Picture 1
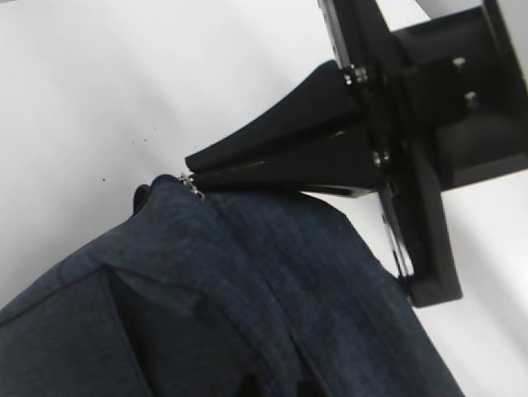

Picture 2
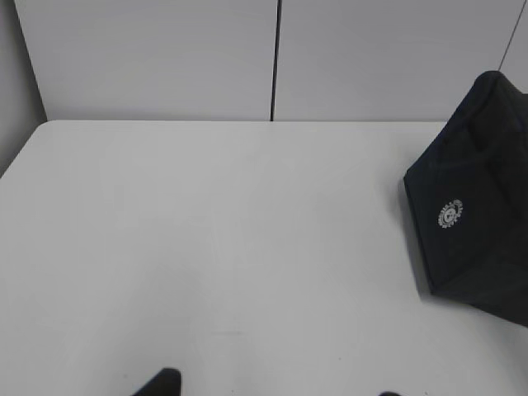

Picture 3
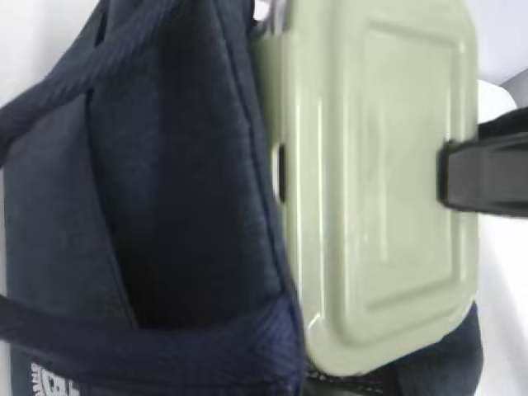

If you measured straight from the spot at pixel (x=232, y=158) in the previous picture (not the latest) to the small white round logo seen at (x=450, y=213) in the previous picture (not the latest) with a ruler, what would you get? I get 0.291 m.
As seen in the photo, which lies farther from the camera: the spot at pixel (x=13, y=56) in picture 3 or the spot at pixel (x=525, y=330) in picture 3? Farther: the spot at pixel (x=525, y=330) in picture 3
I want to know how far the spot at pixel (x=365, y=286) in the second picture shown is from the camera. It's 0.425 m away.
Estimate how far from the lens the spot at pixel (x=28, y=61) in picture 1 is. I'd estimate 0.356 m.
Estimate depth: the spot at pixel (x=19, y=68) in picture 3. The depth is 0.298 m.
